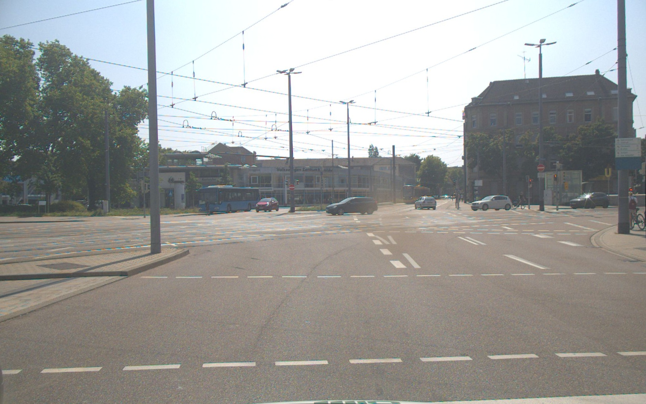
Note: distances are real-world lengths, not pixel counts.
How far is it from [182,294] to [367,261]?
6.08 m

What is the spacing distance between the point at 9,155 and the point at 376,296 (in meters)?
72.0

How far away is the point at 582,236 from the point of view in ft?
70.3

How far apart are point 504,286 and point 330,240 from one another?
986 cm

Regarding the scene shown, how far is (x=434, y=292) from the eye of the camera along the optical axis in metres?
9.22

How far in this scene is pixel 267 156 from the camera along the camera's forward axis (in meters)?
56.1

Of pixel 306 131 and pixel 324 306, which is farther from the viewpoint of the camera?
pixel 306 131

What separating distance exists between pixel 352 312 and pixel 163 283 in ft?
13.6

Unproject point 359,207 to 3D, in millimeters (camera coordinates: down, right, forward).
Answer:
(719, 2730, 47384)

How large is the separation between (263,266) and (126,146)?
211 feet

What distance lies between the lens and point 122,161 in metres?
71.0

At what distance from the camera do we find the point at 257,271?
11.7 m

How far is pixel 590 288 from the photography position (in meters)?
9.65

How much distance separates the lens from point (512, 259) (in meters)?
14.3

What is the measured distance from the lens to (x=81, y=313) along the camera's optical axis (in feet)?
24.2

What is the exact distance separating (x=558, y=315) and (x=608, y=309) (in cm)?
103

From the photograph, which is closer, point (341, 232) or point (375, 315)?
point (375, 315)

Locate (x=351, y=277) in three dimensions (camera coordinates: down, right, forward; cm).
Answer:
(152, 46, 1096)

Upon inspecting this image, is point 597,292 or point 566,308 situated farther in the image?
point 597,292

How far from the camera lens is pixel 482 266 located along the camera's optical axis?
41.2 ft

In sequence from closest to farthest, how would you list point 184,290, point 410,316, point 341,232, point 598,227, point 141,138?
point 410,316, point 184,290, point 341,232, point 598,227, point 141,138

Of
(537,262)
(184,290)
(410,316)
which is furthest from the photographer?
(537,262)

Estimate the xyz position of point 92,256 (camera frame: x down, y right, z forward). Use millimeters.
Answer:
(1501, -6475, 14891)
